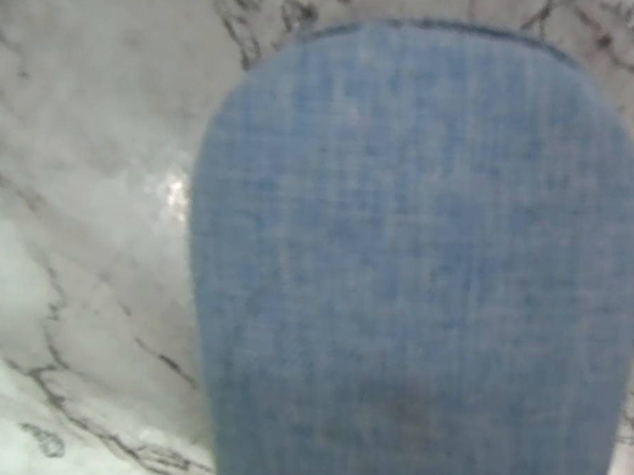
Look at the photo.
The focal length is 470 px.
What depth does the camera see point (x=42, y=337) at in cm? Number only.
10.1

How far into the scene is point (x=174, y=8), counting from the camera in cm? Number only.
7.8

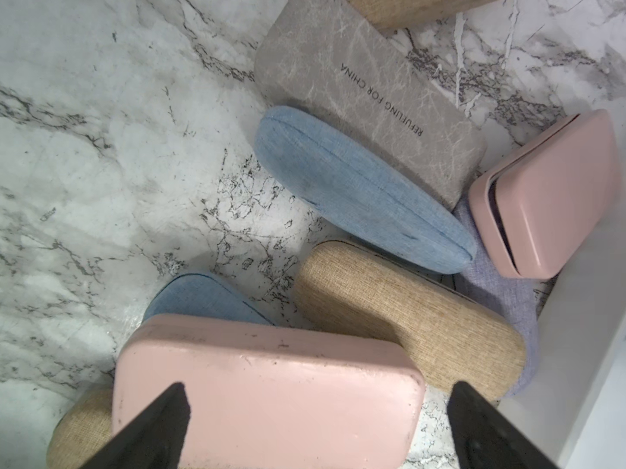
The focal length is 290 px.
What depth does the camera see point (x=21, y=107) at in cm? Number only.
17.1

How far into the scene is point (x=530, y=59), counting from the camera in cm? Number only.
24.3

